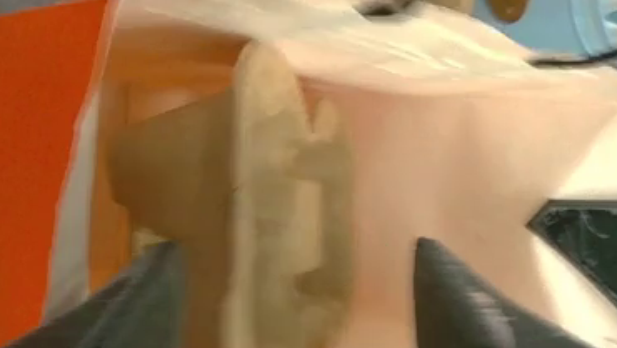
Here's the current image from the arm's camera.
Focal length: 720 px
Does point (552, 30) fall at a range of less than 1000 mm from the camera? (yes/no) yes
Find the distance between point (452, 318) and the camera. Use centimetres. 12.0 cm
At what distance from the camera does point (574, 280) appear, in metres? 0.276 m
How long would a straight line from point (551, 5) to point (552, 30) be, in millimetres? 19 mm
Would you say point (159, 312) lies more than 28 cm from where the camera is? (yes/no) no
